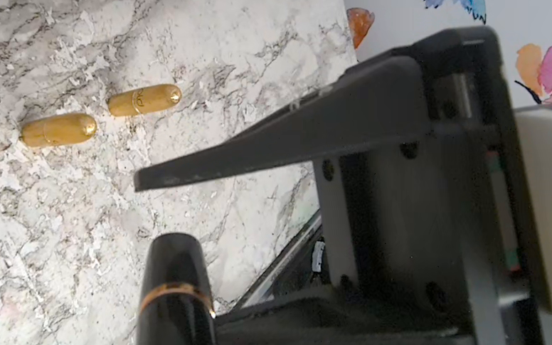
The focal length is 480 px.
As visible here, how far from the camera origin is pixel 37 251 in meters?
0.315

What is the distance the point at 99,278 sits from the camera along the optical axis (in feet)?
1.182

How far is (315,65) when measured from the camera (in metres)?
0.656

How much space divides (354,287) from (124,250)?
0.862 ft

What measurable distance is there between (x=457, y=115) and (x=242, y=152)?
55 mm

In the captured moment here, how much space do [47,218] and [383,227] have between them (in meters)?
0.257

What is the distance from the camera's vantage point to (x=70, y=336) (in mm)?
339

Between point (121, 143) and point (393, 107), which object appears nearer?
point (393, 107)

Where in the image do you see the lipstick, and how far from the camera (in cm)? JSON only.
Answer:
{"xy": [176, 326], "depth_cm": 11.0}

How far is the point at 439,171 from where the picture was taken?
0.432 ft

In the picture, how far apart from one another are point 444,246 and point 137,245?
30.6 cm

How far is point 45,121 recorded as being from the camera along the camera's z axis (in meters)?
0.289

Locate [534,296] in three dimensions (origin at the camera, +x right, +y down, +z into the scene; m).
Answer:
(0.061, 0.028, 0.140)

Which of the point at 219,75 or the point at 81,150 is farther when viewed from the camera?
the point at 219,75

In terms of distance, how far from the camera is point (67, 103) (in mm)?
335

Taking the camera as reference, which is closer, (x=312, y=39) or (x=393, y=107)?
(x=393, y=107)

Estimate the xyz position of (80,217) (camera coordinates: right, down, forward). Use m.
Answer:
(-0.149, 0.033, 0.346)

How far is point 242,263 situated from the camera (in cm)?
51.3
